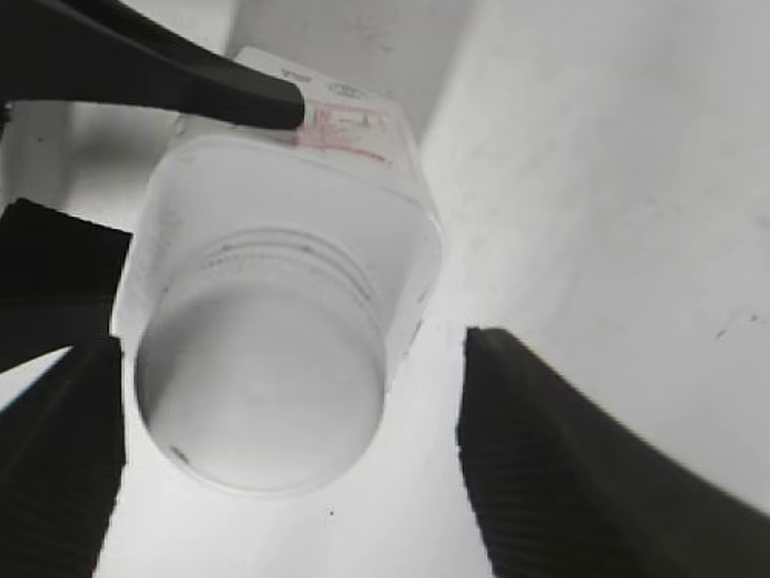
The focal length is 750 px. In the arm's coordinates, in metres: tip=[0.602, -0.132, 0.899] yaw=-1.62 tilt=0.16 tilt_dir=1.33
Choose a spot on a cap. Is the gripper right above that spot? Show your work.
Cap: pixel (262, 397)
Going straight down, the gripper lands at: (292, 387)
Offset right in the image ≈ -0.004 m
Offset up in the image ≈ 0.000 m
Image right, in the arm's axes = (cos(yaw), sin(yaw)) = (cos(-1.62), sin(-1.62)) = (-0.049, -0.999)
Image up, in the arm's axes = (-sin(yaw), cos(yaw)) = (0.999, -0.049)
Move = offset right * image right + offset up * image up = -0.004 * (-0.049, -0.999) + 0.000 * (0.999, -0.049) = (0.000, 0.004) m
Target = tip + move = (0.602, -0.132) + (0.000, 0.004) = (0.602, -0.128) m
Distance to move = sqrt(0.000^2 + 0.004^2) = 0.004 m
Lined up (within 0.02 m)? 0.004 < 0.02, so yes
